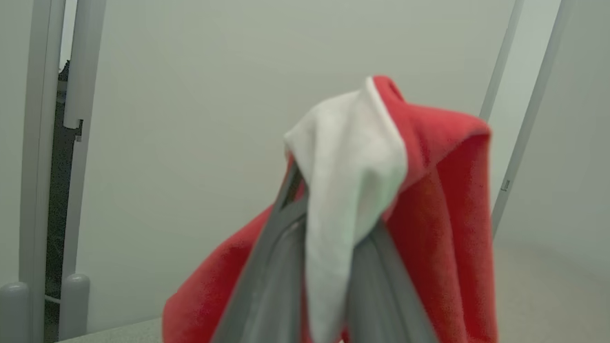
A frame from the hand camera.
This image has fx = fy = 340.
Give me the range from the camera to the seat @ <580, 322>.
I'd say 49.1 cm.

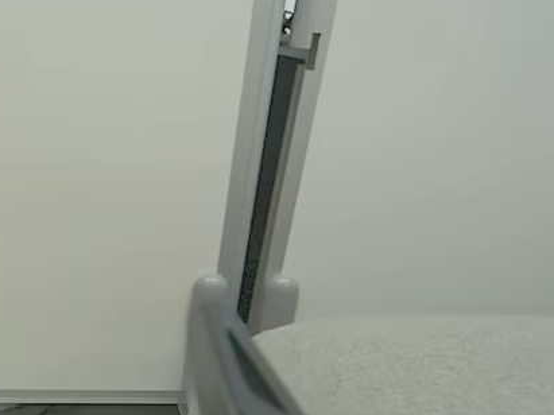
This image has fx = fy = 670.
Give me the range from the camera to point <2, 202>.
I'd say 65.0 cm.

